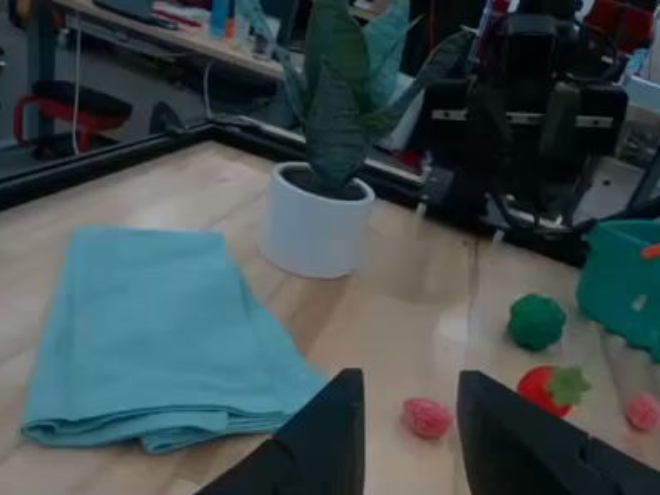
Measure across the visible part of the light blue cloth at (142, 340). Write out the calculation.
Physical size ≈ 14.9 cm
Edges: (43, 335), (294, 348)
Apparent size = sqrt((294 - 43)^2 + (348 - 335)^2) = 251 px
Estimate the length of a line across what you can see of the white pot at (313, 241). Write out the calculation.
Physical size ≈ 8.8 cm
Edges: (267, 211), (365, 232)
Apparent size = sqrt((365 - 267)^2 + (232 - 211)^2) = 100 px
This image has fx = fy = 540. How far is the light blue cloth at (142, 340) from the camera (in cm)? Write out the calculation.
Distance = focal length * physical size / apparent size = 540 * 14.9 / 251 = 32.1 cm
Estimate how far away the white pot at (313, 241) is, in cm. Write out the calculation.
Distance = focal length * physical size / apparent size = 540 * 8.8 / 100 = 47.5 cm
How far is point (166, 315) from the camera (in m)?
0.350
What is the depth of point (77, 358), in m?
0.297
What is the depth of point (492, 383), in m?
0.099
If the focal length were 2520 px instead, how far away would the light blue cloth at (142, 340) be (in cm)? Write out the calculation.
Distance = focal length * physical size / apparent size = 2520 * 14.9 / 251 = 149.6 cm
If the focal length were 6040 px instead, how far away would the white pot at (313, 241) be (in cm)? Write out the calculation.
Distance = focal length * physical size / apparent size = 6040 * 8.8 / 100 = 531.5 cm
